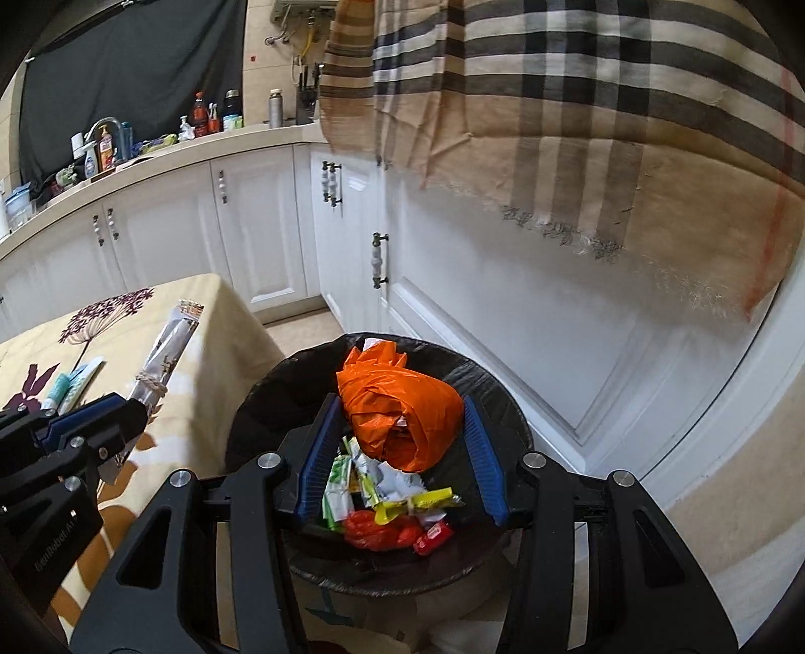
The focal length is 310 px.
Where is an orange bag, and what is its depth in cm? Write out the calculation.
Location: (378, 391)
Opposite edges: (361, 448), (420, 373)
Size in the image = sqrt((420 - 361)^2 + (448 - 373)^2) = 95 px
Actual size: about 3.5 cm
Distance from the camera = focal length * actual size / size in the image = 310 * 3.5 / 95 = 11.4 cm
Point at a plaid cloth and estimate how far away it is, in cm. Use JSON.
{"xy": [644, 148], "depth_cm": 12.6}
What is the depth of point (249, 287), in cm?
110.3
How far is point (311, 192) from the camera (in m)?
1.013
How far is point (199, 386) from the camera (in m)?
0.191
